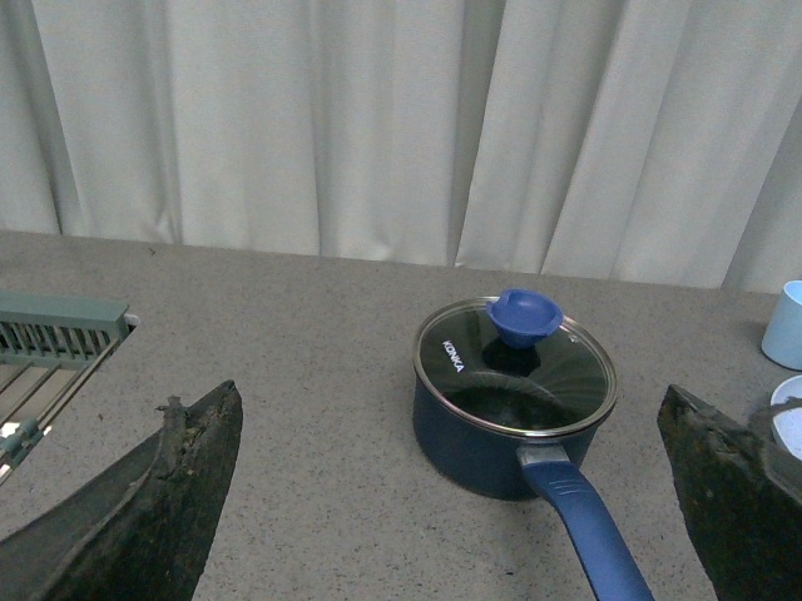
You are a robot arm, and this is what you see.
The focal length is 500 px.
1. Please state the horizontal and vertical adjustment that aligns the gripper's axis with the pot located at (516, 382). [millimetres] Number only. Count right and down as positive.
[81, 178]
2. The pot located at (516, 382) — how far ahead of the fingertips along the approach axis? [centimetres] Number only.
23.0
